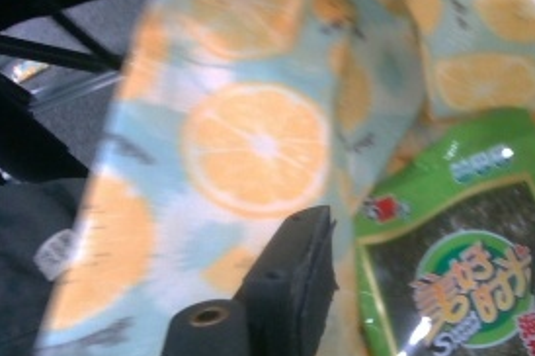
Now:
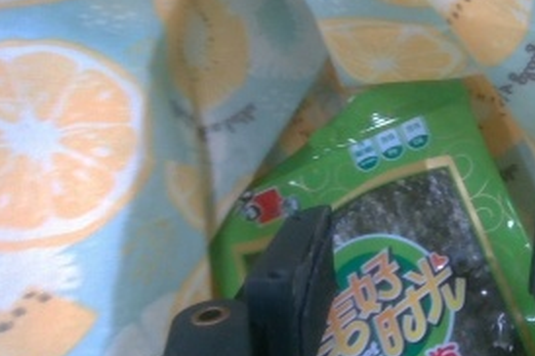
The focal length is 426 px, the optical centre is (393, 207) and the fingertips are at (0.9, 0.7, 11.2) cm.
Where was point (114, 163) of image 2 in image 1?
[311, 166]
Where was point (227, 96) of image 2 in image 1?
[355, 127]
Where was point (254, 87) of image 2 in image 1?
[373, 120]
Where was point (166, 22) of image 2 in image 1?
[337, 75]
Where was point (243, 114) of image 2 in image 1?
[366, 140]
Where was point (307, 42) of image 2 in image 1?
[409, 87]
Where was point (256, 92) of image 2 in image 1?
[375, 124]
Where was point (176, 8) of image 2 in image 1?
[341, 66]
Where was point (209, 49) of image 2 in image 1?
[345, 93]
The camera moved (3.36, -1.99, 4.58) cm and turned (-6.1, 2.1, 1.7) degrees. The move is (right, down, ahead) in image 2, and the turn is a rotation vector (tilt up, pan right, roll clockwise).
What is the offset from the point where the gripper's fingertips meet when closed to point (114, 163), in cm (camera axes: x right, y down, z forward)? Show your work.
Match in image 1: (311, 166)
Lens distortion: small
Corrected for the turn = (311, 166) rotated by (6.1, -2.1, -1.7) degrees = (291, 122)
Disparity in x = 291 - 114 = 177 px
Pixels from centre = 291 - 393 = -102 px
Depth = (focal length * move right - pixels from centre * move ahead) / disparity = (426 * 3.36 - (-102) * 4.58) / 177 = (1431.36 - (-467.16)) / 177 = 1898.52 / 177 = 10.7 cm
Right of the camera = (x - centre x) * depth / focal length = (114 - 393) * 10.7 / 426 = -7.0 cm
Down from the camera = (y - centre y) * depth / focal length = (163 - 207) * 10.7 / 426 = -1.1 cm
From the fingertips = (right, down, depth) - fingertips = (-7.0, -1.1, 10.7) - (0.9, 0.7, 11.2) = (-7.9, -1.8, -0.5) cm
Would closing now pinch that exact spot? no
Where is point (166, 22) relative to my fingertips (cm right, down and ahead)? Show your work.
Match in image 1: (337, 75)
Lens distortion: small
Corrected for the turn = (337, 75) rotated by (6.1, -2.1, -1.7) degrees = (314, 25)
Disparity in x = 314 - 166 = 148 px
Pixels from centre = 314 - 393 = -79 px
Depth = (focal length * move right - pixels from centre * move ahead) / disparity = (426 * 3.36 - (-79) * 4.58) / 148 = (1431.36 - (-361.82)) / 148 = 1793.18 / 148 = 12.1 cm
Right of the camera = (x - centre x) * depth / focal length = (166 - 393) * 12.1 / 426 = -6.4 cm
Down from the camera = (y - centre y) * depth / focal length = (22 - 207) * 12.1 / 426 = -5.3 cm
From the fingertips = (right, down, depth) - fingertips = (-6.4, -5.3, 12.1) - (0.9, 0.7, 11.2) = (-7.3, -6.0, 0.9) cm
Would closing now pinch that exact spot? no
